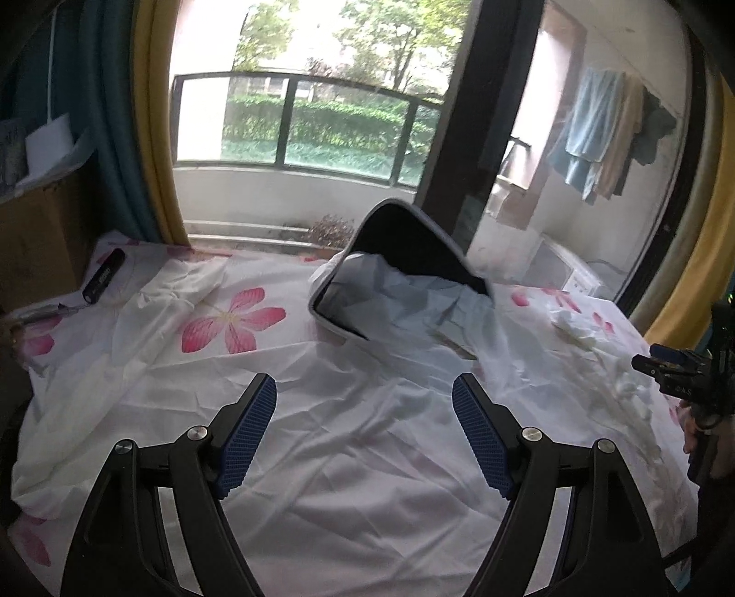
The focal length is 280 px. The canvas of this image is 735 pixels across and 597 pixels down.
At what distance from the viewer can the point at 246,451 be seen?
7.8 cm

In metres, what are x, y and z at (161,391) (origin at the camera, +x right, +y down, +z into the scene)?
(-0.151, 0.068, 0.164)

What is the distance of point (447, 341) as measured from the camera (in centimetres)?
27.0

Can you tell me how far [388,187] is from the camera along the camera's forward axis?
1683mm

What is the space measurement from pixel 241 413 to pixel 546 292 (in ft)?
1.752

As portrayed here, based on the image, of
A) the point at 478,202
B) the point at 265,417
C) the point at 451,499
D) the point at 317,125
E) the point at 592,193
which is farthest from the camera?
the point at 317,125

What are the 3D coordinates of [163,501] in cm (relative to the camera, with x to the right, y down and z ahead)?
(-11.8, 11.8, 10.3)

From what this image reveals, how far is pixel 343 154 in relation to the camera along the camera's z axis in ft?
5.218

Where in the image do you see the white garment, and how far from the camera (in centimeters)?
(367,436), 18.2 centimeters

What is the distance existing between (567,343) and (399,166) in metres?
1.643

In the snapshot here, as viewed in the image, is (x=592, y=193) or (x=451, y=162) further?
(x=592, y=193)

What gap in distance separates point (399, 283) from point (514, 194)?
1873mm

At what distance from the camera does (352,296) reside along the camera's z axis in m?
0.286

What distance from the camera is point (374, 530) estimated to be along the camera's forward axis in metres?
0.129

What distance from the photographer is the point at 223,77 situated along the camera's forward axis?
3.698ft

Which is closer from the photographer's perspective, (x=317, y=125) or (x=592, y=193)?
(x=592, y=193)

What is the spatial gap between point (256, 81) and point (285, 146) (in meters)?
0.476

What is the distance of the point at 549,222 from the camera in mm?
1822
